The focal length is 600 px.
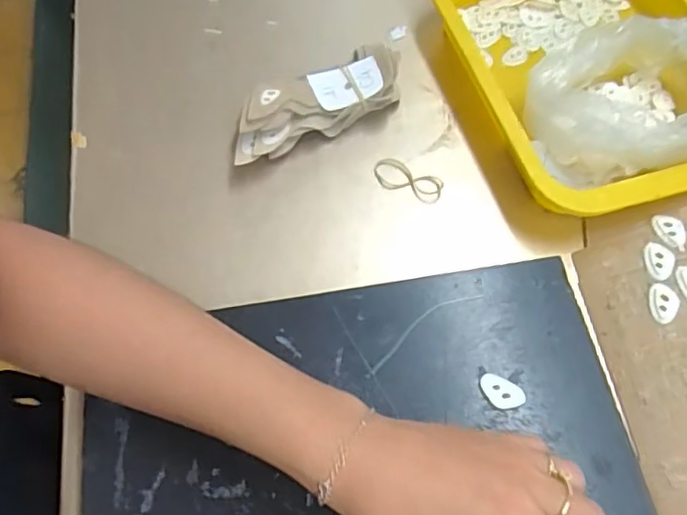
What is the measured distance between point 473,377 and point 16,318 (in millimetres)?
246

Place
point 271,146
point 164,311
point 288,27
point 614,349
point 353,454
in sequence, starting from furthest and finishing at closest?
point 288,27
point 271,146
point 614,349
point 164,311
point 353,454

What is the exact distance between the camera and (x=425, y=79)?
0.487m

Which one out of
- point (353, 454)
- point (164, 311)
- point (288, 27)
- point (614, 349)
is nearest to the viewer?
point (353, 454)

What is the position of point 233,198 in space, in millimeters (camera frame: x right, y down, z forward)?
(-81, -44, 446)

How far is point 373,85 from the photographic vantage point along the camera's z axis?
0.450 m

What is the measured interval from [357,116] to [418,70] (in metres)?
0.075

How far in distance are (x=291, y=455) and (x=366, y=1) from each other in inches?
15.62

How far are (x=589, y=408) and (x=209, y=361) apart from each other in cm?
21.6

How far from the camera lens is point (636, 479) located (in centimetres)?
33.1

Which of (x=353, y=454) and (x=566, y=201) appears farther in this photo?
(x=566, y=201)

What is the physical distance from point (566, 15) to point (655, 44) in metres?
0.093

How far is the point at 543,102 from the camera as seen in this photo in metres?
0.420

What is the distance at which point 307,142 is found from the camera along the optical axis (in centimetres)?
45.8

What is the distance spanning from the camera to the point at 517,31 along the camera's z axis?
0.506 m

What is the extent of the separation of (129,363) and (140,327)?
0.058 feet

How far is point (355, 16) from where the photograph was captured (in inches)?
20.22

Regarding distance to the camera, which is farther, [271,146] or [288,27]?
[288,27]

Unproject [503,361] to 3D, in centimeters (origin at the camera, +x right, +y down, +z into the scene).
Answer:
(9.6, 6.2, 36.0)

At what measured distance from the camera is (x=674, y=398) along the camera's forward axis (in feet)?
1.186

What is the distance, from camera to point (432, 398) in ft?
1.151

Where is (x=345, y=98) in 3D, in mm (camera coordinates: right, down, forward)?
(1, -120, 453)

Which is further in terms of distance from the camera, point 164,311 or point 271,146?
point 271,146
